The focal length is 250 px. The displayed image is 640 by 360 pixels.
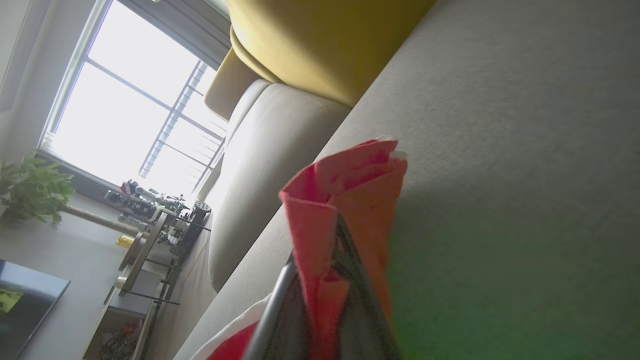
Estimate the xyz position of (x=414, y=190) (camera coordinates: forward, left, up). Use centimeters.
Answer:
(16.2, -6.2, 0.6)

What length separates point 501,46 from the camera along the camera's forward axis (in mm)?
161

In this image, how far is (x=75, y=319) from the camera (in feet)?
6.922

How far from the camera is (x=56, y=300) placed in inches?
81.73

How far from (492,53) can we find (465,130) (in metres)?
0.065

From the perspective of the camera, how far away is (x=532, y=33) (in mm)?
146

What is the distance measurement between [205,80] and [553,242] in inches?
157.42

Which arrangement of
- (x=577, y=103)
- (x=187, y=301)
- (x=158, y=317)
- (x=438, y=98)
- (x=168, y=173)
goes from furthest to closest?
(x=168, y=173) → (x=158, y=317) → (x=187, y=301) → (x=438, y=98) → (x=577, y=103)

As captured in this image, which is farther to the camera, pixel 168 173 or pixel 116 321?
pixel 168 173

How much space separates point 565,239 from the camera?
9.4cm

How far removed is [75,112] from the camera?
3083 mm

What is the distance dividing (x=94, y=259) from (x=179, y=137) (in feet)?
6.116

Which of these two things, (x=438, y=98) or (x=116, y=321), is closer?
(x=438, y=98)

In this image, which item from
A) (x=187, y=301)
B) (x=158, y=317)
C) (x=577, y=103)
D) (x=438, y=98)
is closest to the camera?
(x=577, y=103)

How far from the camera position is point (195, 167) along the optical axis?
378.3 cm

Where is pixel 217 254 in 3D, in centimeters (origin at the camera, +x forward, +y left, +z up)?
(62.1, 25.9, -13.8)

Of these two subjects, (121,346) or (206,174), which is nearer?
(121,346)

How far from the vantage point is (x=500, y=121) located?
0.137 metres

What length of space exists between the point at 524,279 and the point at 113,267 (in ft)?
12.089

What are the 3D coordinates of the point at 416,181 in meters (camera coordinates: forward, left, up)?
(0.165, -0.065, 0.012)

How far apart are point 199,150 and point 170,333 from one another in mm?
2617

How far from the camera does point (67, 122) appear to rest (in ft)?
10.179

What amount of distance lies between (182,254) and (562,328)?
128.75 inches
